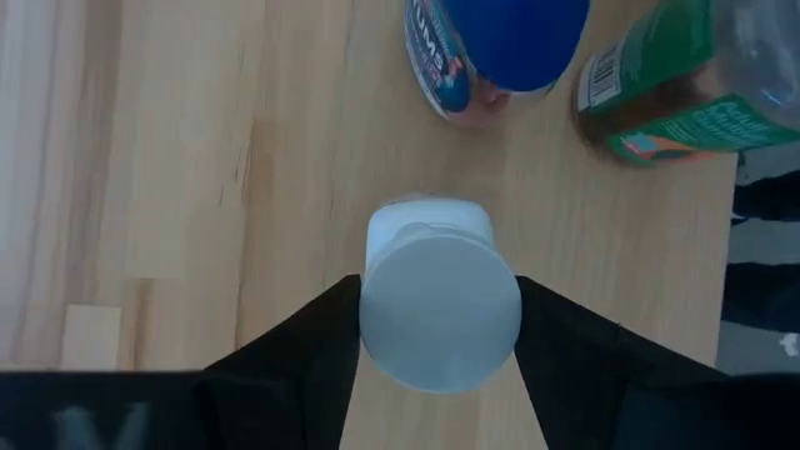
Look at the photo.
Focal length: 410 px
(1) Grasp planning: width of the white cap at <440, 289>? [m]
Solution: 0.037m
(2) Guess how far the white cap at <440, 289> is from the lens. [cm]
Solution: 9.4cm
